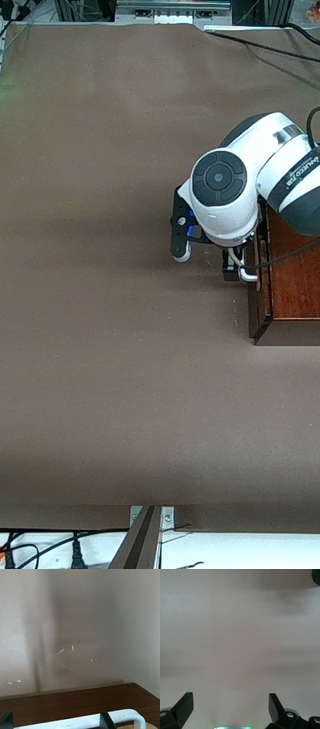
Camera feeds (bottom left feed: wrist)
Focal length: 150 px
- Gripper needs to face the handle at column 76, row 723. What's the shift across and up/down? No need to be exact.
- 2 cm to the right, 1 cm down
